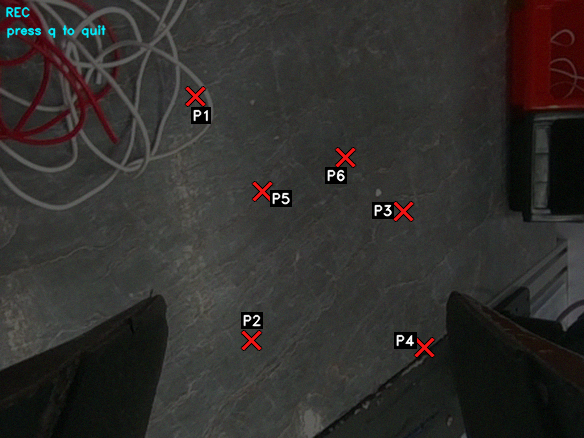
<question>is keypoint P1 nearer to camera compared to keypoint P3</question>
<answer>Yes.</answer>
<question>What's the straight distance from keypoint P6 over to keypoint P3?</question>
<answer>Close to 8.6 centimeters.</answer>
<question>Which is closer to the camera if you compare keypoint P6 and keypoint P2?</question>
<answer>Keypoint P2, I think.</answer>
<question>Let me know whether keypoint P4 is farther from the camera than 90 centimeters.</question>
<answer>No.</answer>
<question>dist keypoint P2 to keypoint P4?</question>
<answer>Somewhere around 21.1 centimeters.</answer>
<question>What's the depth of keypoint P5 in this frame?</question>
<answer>It's about 29.5 centimeters away.</answer>
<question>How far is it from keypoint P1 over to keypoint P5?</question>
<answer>Close to 6.5 centimeters.</answer>
